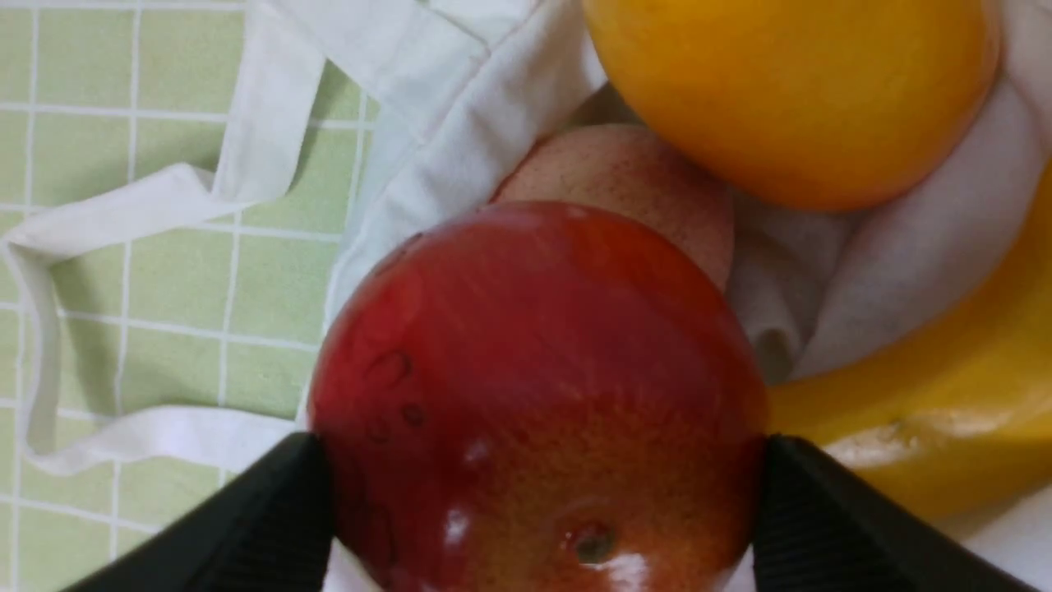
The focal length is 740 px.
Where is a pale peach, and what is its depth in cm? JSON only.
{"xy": [632, 177], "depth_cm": 16.7}
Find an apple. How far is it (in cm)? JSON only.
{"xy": [533, 329], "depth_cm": 9.8}
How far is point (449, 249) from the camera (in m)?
0.108
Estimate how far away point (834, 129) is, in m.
0.143
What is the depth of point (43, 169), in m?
0.293
